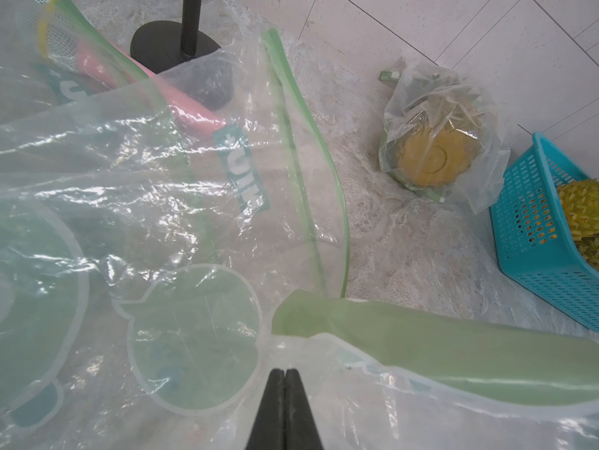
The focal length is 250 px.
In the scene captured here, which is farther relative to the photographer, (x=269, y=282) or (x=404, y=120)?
(x=404, y=120)

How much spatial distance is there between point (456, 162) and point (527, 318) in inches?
11.56

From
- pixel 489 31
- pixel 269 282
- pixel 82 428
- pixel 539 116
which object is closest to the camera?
pixel 82 428

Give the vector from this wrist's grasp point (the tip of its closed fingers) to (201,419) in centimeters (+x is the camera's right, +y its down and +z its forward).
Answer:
(-6.7, 7.9, 8.2)

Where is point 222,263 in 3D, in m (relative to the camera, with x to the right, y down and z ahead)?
(-0.069, 0.033, 0.220)

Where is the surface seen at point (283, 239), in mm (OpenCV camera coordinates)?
(-18, 15, 263)

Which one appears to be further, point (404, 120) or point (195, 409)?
point (404, 120)

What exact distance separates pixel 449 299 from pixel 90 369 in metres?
0.40

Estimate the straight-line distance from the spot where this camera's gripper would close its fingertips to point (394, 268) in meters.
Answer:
0.27

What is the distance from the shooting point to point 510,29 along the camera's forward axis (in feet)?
1.41

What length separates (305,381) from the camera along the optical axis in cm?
20.3

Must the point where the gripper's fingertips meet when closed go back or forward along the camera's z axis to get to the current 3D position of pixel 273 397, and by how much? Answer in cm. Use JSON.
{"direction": "back", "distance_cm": 1.8}

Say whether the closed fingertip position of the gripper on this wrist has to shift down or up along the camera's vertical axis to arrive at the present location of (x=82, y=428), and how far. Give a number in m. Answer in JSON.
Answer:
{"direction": "down", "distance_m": 0.065}

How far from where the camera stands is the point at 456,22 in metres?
0.43

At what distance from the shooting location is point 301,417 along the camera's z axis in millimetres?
67

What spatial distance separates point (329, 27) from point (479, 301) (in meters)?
0.47

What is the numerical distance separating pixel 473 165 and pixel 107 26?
44.3 centimetres

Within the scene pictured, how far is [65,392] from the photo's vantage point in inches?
5.85

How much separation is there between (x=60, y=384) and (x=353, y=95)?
48.0 cm

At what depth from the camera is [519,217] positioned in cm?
43.2

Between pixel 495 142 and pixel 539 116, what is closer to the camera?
pixel 495 142

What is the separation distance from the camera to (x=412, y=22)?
16.93 inches

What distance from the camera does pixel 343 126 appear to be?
391mm

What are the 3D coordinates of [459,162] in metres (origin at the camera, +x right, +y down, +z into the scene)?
(0.196, -0.071, 0.324)

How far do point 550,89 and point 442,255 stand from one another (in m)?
0.39

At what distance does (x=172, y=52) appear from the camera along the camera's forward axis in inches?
10.76

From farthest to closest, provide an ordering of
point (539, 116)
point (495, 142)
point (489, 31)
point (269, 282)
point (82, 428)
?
point (539, 116) → point (489, 31) → point (495, 142) → point (269, 282) → point (82, 428)
